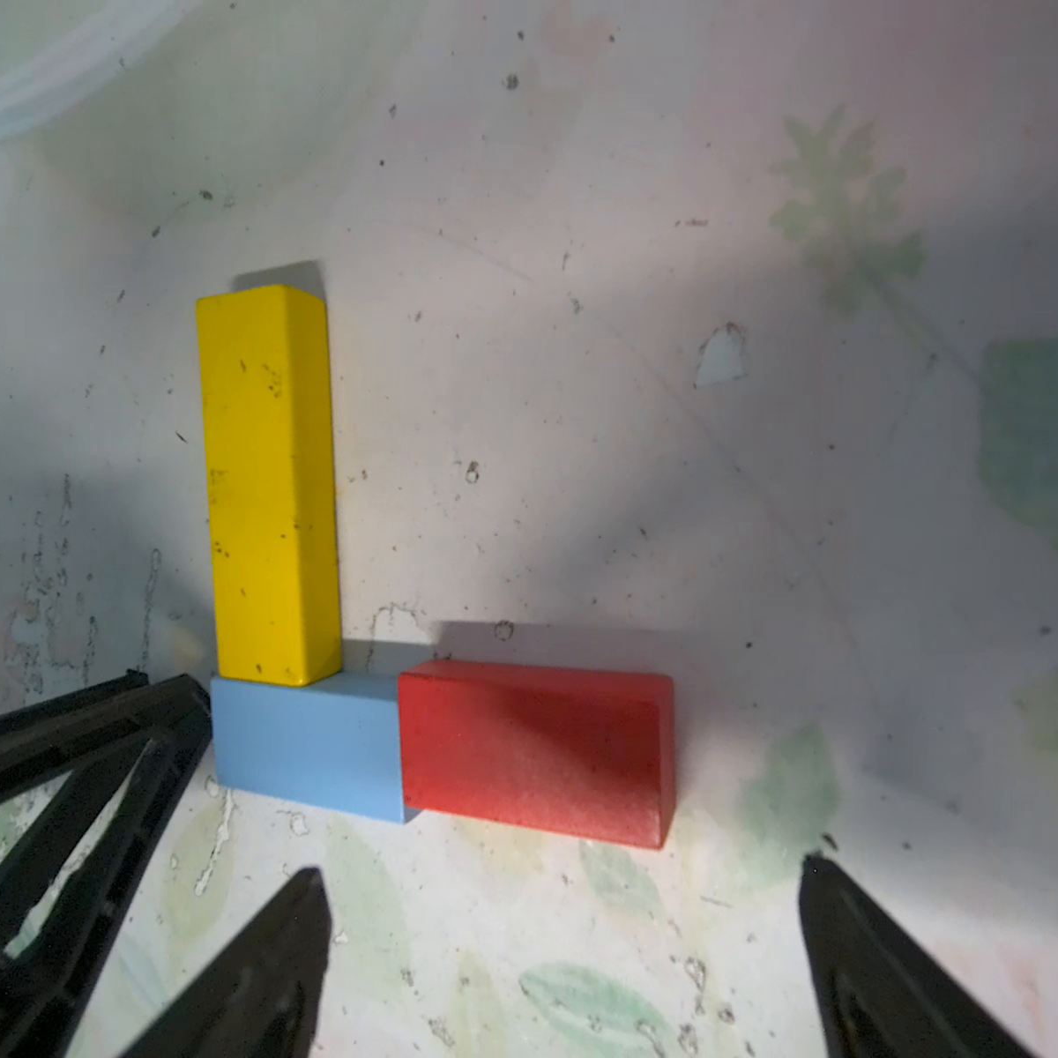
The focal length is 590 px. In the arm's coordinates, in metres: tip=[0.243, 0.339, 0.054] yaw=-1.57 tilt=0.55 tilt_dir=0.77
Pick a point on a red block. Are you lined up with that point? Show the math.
Red block: at (534, 751)
Spot straight below the gripper: (598, 807)
Gap right in the picture: about -0.014 m
Gap up in the picture: about 0.008 m
Picture right, in the arm's axes = (cos(yaw), sin(yaw)) = (cos(-1.57), sin(-1.57)) = (0.001, -1.000)
Picture up, in the arm's axes = (-sin(yaw), cos(yaw)) = (1.000, 0.001)
Move = gap right * picture right + gap up * picture up = -0.014 * (0.001, -1.000) + 0.008 * (1.000, 0.001) = (0.008, 0.014) m
Goal = tip + move = (0.243, 0.339) + (0.008, 0.014) = (0.251, 0.353) m
Distance to move = sqrt(0.008^2 + 0.014^2) = 0.016 m
Lined up (within 0.02 m)? 0.016 < 0.02, so yes
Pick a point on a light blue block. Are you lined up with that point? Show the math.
Light blue block: at (303, 751)
Spot straight below the gripper: (598, 807)
Gap right in the picture: about -0.075 m
Gap up in the picture: about -0.002 m
Picture right, in the arm's axes = (cos(yaw), sin(yaw)) = (cos(-1.57), sin(-1.57)) = (0.001, -1.000)
Picture up, in the arm's axes = (-sin(yaw), cos(yaw)) = (1.000, 0.001)
Move = gap right * picture right + gap up * picture up = -0.075 * (0.001, -1.000) + (-0.002) * (1.000, 0.001) = (-0.002, 0.075) m
Goal = tip + move = (0.243, 0.339) + (-0.002, 0.075) = (0.241, 0.414) m
Distance to move = sqrt((-0.002)^2 + 0.075^2) = 0.075 m
Lined up (within 0.02 m)? 0.075 >= 0.02, so no
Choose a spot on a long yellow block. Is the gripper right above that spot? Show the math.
Long yellow block: at (267, 485)
Spot straight below the gripper: (598, 807)
Gap right in the picture: about -0.084 m
Gap up in the picture: about 0.058 m
Picture right, in the arm's axes = (cos(yaw), sin(yaw)) = (cos(-1.57), sin(-1.57)) = (0.001, -1.000)
Picture up, in the arm's axes = (-sin(yaw), cos(yaw)) = (1.000, 0.001)
Move = gap right * picture right + gap up * picture up = -0.084 * (0.001, -1.000) + 0.058 * (1.000, 0.001) = (0.058, 0.084) m
Goal = tip + move = (0.243, 0.339) + (0.058, 0.084) = (0.301, 0.423) m
Distance to move = sqrt(0.058^2 + 0.084^2) = 0.102 m
Lined up (within 0.02 m)? 0.102 >= 0.02, so no
